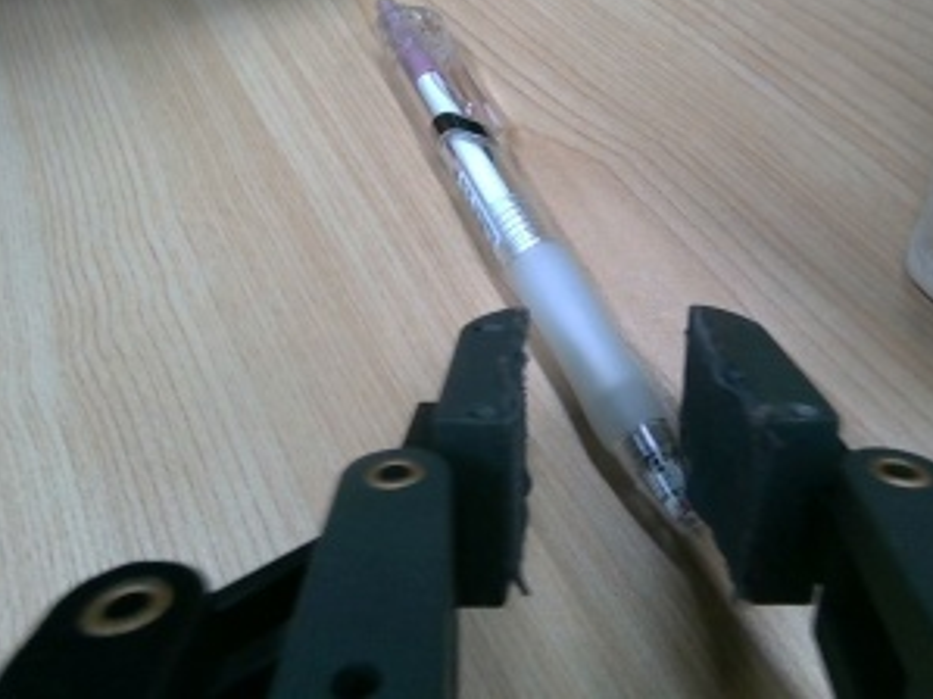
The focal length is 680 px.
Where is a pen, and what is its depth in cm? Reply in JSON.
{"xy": [619, 397], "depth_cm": 9.4}
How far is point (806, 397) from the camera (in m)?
0.070
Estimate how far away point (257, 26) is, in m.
0.185
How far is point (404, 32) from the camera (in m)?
0.165
